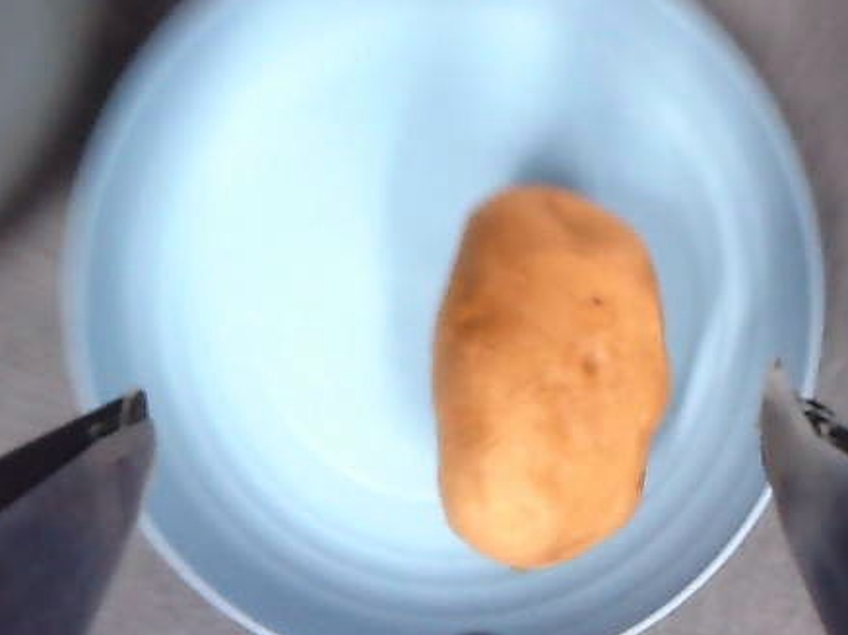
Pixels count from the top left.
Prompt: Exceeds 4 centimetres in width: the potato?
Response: yes

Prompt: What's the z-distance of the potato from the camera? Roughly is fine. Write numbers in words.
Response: twenty centimetres

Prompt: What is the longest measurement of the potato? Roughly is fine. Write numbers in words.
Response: nine centimetres

